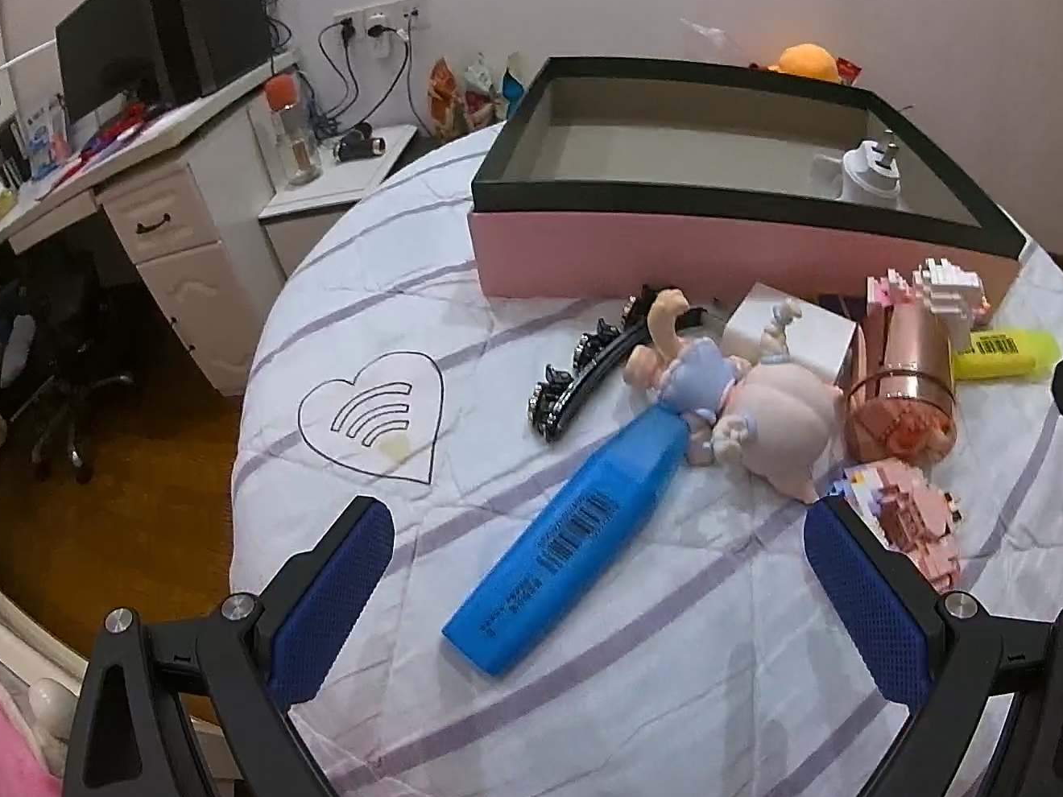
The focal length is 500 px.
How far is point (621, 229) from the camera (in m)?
0.205
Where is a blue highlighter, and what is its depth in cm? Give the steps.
Location: (613, 493)
Edge pixels: (542, 510), (607, 567)
Span in pixels = √((607 - 542)² + (567 - 510)²) = 86 px
Physical span ≈ 2.6 cm
Depth = focal length · physical span / span in pixels = 500 · 2.6 / 86 = 15.1 cm
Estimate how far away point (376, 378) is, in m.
0.195
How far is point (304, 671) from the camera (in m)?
0.061
